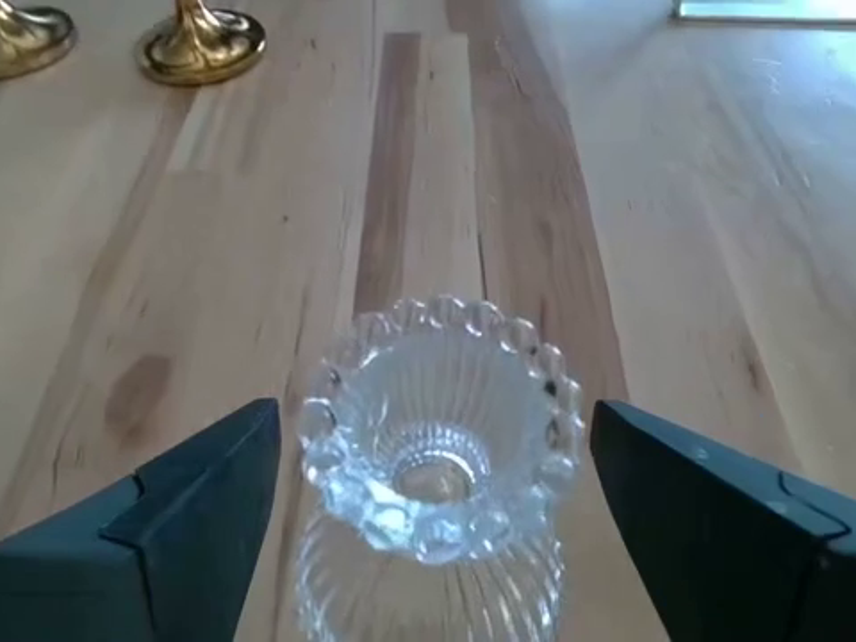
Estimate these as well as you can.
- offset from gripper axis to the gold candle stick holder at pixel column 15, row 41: 8 inches to the left and 3 inches up
